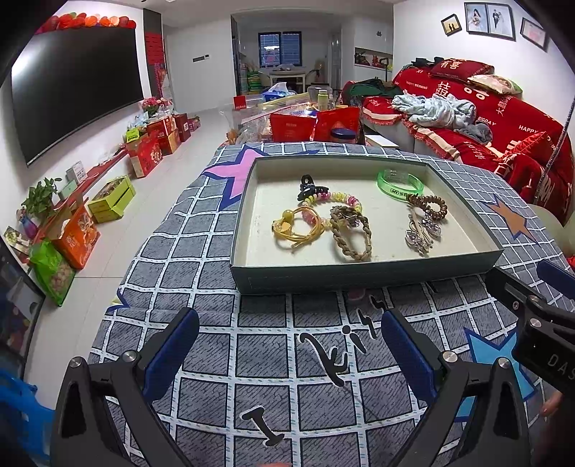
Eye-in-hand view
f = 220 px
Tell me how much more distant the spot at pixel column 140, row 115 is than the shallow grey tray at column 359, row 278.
The extra depth of the spot at pixel column 140, row 115 over the shallow grey tray at column 359, row 278 is 175.0 cm.

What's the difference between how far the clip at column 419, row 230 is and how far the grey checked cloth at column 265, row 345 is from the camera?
The clip at column 419, row 230 is farther from the camera than the grey checked cloth at column 265, row 345 by 7.6 cm.

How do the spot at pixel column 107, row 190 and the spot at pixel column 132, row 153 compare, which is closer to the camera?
In the depth comparison of the spot at pixel column 107, row 190 and the spot at pixel column 132, row 153, the closer one is the spot at pixel column 107, row 190.

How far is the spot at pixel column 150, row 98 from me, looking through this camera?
From where the picture was taken, the spot at pixel column 150, row 98 is about 203.1 cm away.

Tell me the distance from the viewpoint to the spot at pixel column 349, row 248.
The z-distance from the camera to the spot at pixel column 349, row 248 is 20.1 cm.

